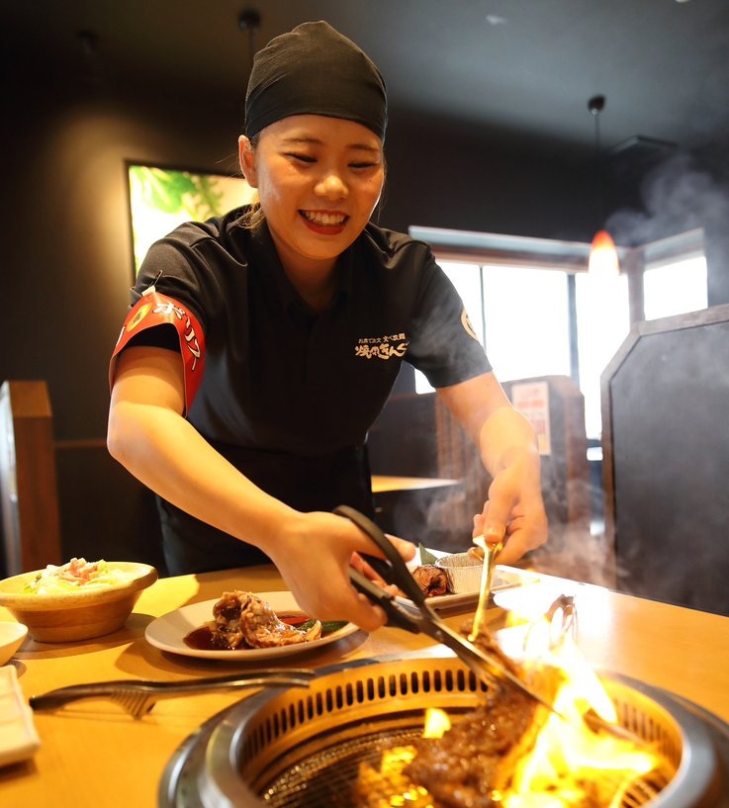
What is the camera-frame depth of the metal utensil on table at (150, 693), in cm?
70.6
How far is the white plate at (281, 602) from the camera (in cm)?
91.0
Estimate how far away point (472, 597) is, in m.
1.084
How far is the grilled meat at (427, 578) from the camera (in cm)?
108.4
